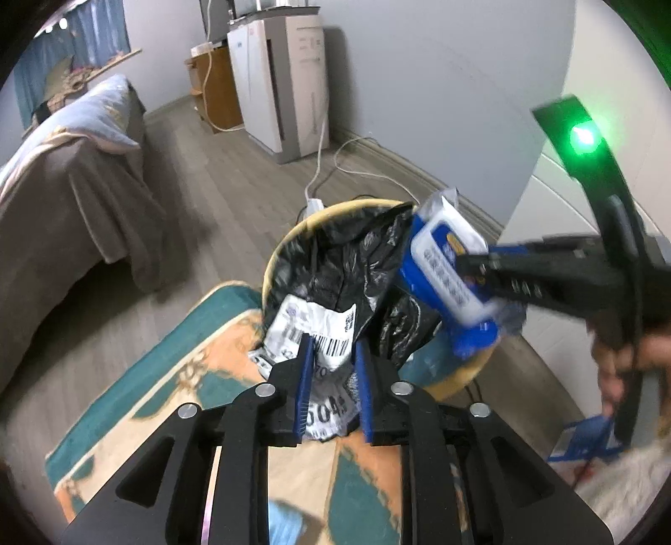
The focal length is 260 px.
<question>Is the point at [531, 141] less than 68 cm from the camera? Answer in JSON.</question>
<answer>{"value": true}</answer>
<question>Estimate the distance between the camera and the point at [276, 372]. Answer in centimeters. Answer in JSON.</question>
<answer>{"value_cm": 8.9}</answer>
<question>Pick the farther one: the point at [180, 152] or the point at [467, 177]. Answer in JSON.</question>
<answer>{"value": "point at [180, 152]"}</answer>
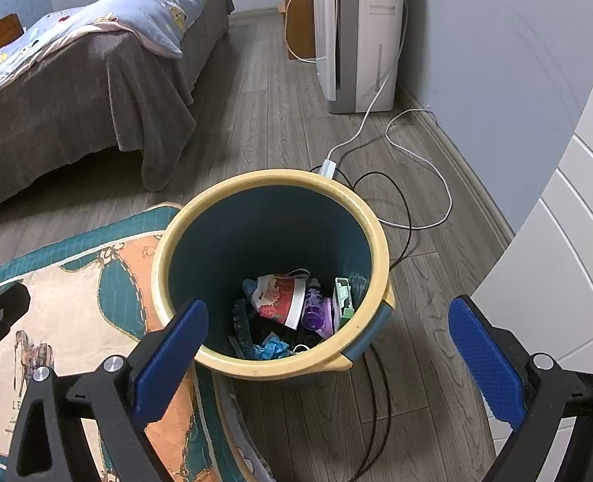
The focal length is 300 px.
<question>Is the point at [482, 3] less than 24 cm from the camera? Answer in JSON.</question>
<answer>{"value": false}</answer>
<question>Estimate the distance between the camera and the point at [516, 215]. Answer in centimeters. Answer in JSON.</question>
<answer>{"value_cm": 48.5}</answer>
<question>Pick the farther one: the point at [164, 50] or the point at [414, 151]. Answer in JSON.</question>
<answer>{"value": "point at [414, 151]"}</answer>
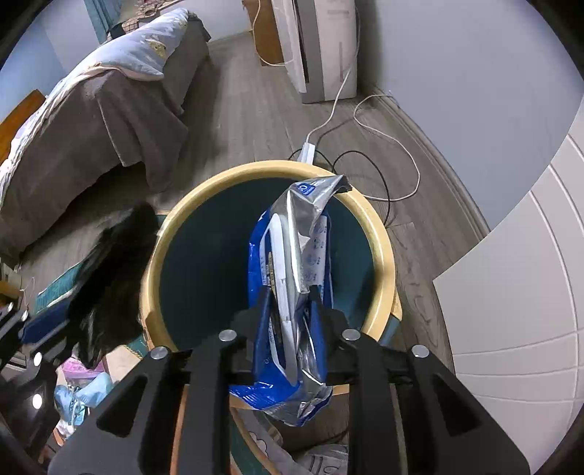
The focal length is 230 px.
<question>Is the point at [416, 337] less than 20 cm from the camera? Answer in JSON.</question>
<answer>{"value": false}</answer>
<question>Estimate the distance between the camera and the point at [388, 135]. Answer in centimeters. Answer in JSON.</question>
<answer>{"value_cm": 62.4}</answer>
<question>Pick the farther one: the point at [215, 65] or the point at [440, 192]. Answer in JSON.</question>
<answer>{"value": "point at [215, 65]"}</answer>
